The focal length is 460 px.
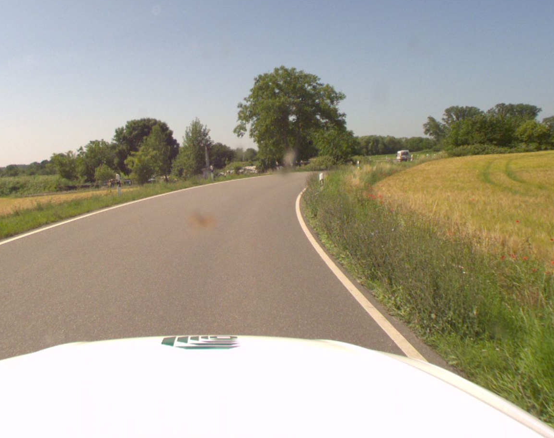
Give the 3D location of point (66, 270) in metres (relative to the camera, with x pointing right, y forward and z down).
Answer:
(-2.97, 6.24, 0.73)

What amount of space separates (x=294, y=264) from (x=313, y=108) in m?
45.6

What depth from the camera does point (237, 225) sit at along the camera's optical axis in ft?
35.5

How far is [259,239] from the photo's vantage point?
360 inches

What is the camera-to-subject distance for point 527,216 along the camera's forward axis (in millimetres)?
14272

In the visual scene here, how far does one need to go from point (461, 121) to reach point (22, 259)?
287 ft

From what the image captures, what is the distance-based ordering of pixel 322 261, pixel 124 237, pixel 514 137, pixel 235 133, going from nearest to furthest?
pixel 322 261, pixel 124 237, pixel 235 133, pixel 514 137

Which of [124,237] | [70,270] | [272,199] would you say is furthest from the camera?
[272,199]

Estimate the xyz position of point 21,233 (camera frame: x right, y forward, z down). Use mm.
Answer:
(-5368, 9093, 352)

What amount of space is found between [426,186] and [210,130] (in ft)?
67.0

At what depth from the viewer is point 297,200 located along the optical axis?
1763cm

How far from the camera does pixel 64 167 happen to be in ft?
224

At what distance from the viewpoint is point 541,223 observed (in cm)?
1309

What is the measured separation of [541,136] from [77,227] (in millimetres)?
82123

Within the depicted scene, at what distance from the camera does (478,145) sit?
7402 cm

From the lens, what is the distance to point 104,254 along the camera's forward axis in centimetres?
730

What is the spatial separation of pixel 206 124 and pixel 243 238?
32.8 metres

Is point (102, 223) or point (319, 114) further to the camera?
point (319, 114)

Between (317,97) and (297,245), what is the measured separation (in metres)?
44.5

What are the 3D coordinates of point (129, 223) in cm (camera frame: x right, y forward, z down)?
(-361, 1092, 13)

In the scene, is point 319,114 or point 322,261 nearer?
point 322,261

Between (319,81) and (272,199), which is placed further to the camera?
(319,81)

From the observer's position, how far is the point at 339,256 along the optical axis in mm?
7583
